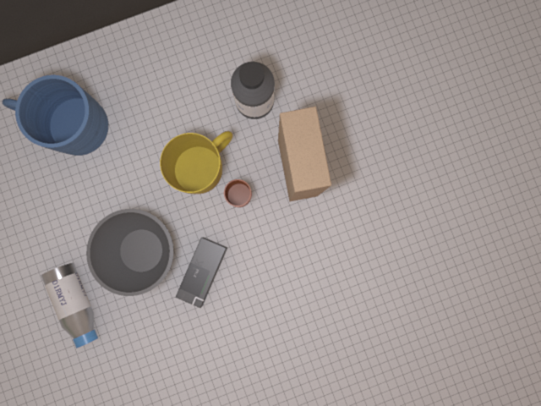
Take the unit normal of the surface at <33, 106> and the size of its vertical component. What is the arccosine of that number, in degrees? 88 deg
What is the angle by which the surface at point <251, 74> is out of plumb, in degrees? 90 deg
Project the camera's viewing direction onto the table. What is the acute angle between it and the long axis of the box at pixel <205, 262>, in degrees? 25 deg
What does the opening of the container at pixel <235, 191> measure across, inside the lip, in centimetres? 3 cm
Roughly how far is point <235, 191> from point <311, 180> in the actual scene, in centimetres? 18 cm
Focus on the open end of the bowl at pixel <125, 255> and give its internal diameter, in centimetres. 10 cm
